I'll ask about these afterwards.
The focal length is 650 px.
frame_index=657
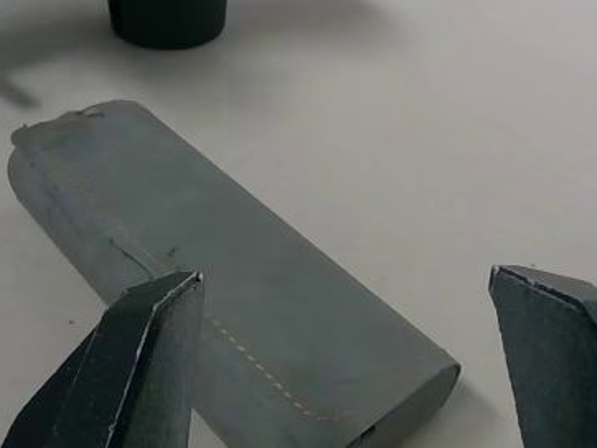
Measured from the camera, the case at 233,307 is 163 mm away.
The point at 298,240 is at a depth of 185 mm.
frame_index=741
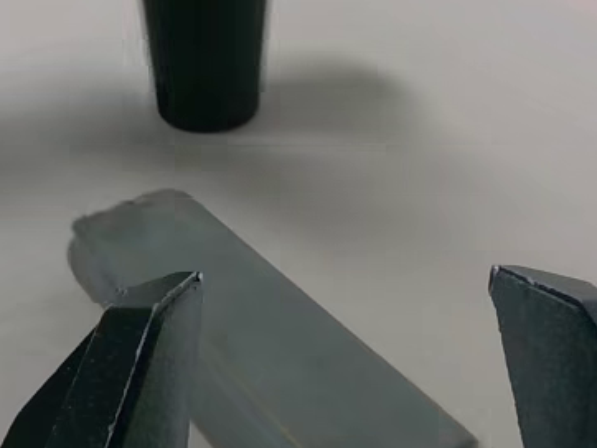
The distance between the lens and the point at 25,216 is 276 mm.
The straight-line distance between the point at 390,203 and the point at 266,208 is 56 mm.
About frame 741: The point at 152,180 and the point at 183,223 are 79 mm apart.
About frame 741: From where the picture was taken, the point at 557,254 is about 277 mm away.
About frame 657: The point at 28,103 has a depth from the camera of 266 mm.
